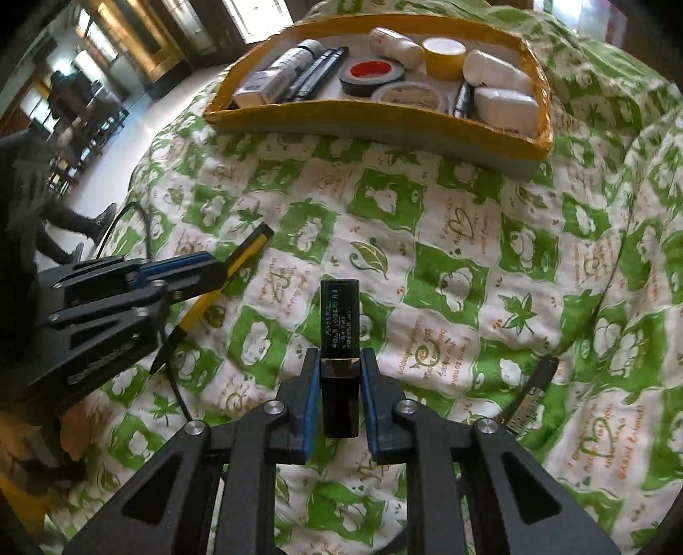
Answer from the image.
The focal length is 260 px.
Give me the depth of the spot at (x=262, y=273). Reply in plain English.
Depth: 0.161 m.

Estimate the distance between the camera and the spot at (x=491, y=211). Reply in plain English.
0.136 m from the camera.

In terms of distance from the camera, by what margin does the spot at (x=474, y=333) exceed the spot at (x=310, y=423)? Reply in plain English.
Close to 0.052 m.

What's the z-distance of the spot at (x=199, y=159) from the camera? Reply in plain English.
0.192 m.

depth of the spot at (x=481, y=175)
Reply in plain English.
Close to 0.142 m.

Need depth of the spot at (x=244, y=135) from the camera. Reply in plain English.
It's 0.206 m away.

